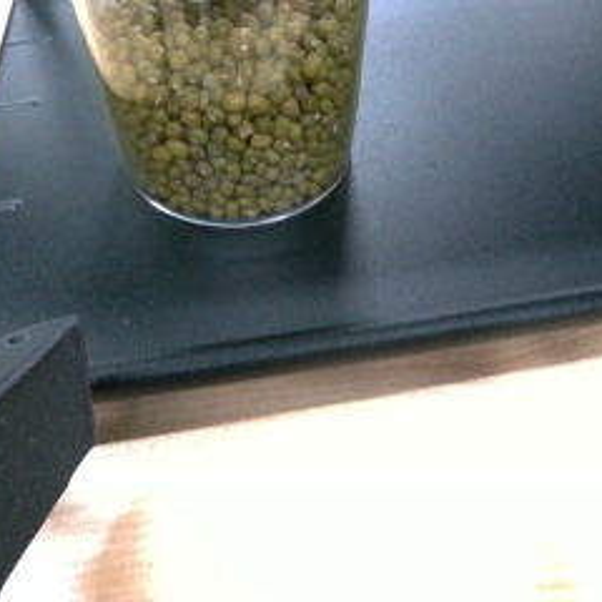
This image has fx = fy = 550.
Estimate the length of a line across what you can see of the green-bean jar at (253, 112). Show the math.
Actual size ≈ 5.8 cm
Endpoints: (111, 112), (354, 112)
Apparent size = 354 - 111 = 243 px
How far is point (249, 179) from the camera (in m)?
0.128
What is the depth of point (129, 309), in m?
0.125
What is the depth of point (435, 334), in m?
0.117
